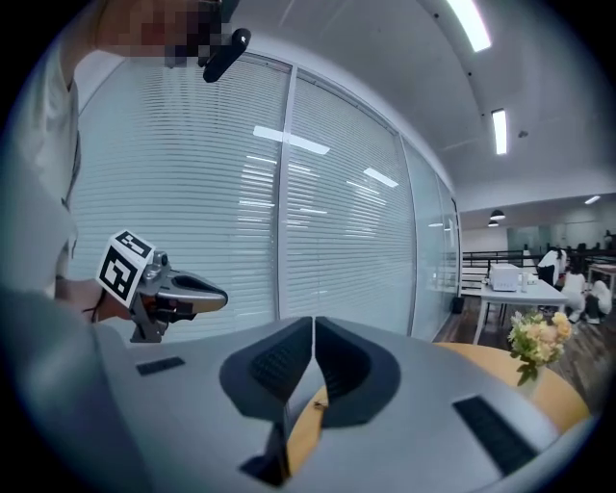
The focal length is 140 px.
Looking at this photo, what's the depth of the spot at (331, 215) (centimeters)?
64.4 centimeters
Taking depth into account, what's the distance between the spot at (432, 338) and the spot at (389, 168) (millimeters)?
2258 millimeters
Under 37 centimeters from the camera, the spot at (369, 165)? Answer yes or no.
no
